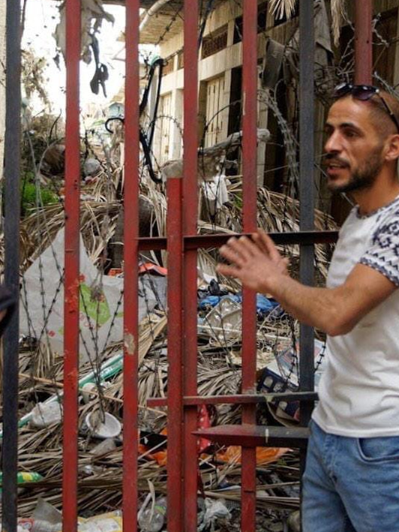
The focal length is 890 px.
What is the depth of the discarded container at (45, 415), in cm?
627.0
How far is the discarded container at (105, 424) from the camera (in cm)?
610.2
